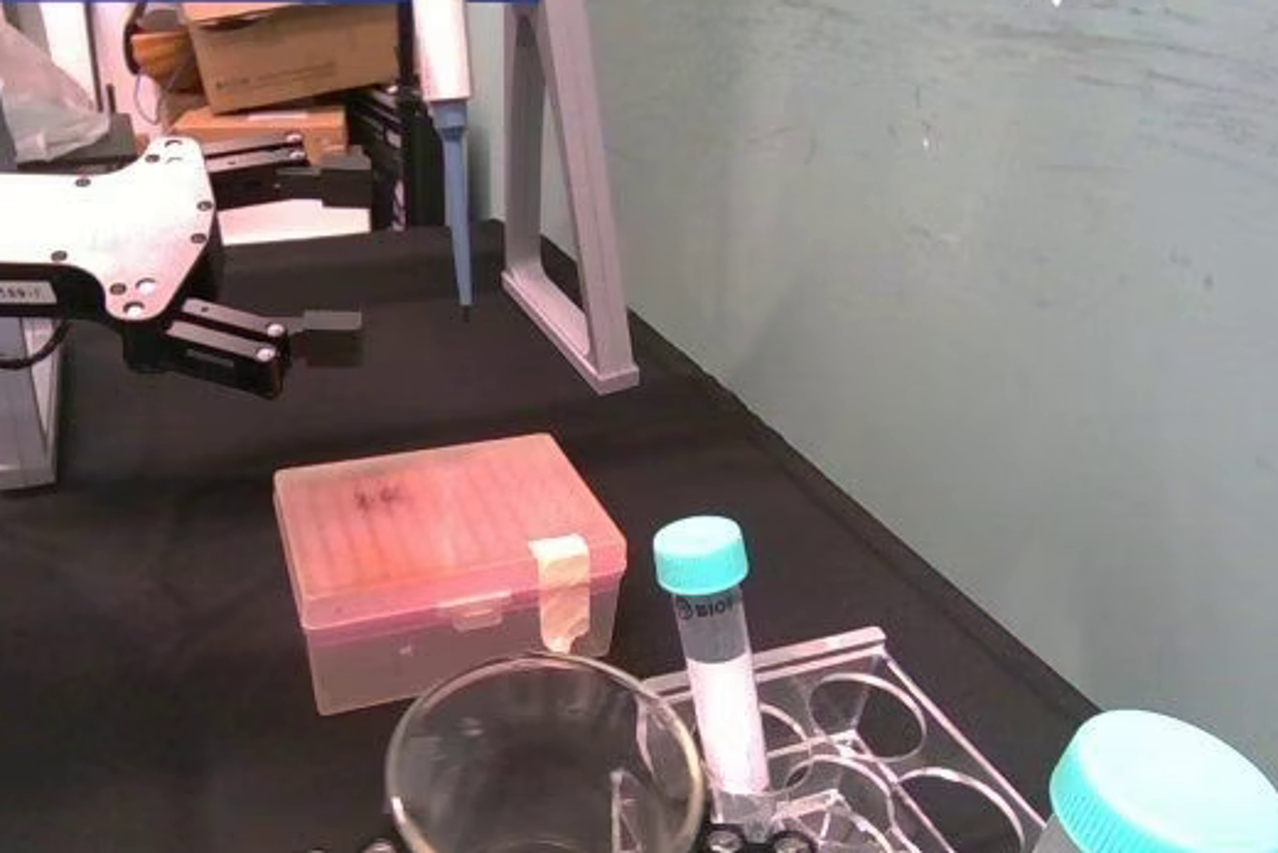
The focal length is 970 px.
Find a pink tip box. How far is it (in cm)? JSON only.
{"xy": [441, 561], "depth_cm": 33.8}
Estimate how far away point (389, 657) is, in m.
0.337
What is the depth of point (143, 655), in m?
0.364
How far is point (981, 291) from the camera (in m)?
0.702
